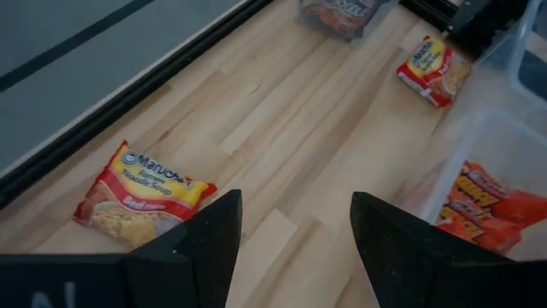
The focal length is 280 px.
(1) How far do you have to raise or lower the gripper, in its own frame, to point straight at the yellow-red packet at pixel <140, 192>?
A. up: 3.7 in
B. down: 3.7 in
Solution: B
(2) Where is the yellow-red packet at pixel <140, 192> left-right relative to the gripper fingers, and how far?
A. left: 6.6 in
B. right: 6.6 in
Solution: A
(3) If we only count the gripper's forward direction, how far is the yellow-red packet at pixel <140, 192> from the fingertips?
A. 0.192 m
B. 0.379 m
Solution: A
